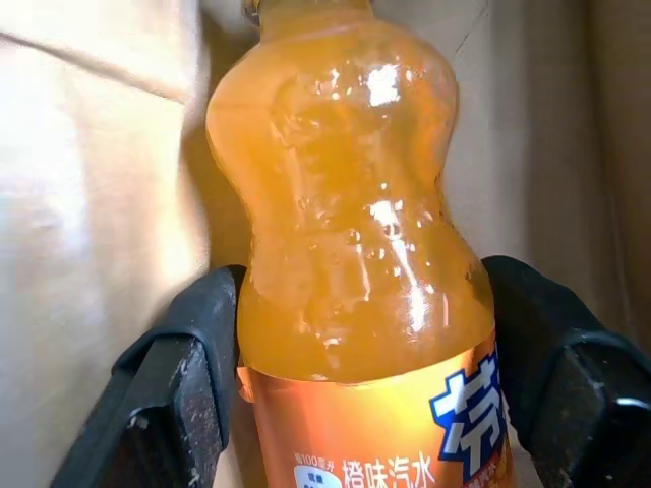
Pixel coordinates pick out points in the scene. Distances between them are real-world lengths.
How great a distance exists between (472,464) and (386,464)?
0.017 m

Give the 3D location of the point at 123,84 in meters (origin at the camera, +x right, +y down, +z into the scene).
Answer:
(-0.041, -0.034, 0.083)

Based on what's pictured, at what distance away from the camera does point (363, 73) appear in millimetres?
76

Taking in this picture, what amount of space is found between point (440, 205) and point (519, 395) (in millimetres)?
40

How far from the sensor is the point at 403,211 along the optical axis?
78 millimetres

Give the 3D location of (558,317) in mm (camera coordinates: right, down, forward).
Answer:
(42, 13, 69)

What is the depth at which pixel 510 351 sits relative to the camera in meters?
0.079

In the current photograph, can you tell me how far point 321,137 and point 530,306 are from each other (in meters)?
0.051

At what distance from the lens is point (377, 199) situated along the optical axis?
77mm

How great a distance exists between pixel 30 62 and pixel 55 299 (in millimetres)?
41

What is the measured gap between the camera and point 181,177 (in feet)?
0.314

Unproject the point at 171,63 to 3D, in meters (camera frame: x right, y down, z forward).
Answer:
(-0.035, -0.042, 0.093)

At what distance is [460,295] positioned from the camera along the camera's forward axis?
0.251 feet

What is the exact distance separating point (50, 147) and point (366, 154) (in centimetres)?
5.7

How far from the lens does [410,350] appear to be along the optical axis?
0.231 feet

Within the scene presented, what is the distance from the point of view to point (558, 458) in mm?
65

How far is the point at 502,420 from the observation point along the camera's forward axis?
0.078 metres
